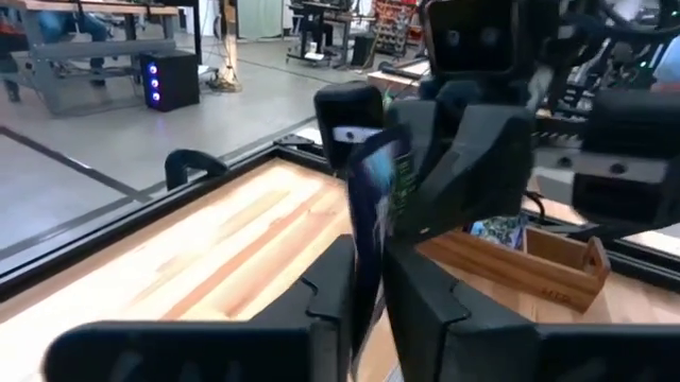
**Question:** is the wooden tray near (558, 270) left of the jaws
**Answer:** No.

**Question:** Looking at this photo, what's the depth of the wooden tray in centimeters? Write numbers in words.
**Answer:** Thirty-nine centimetres.

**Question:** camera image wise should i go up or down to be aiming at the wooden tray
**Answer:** Down.

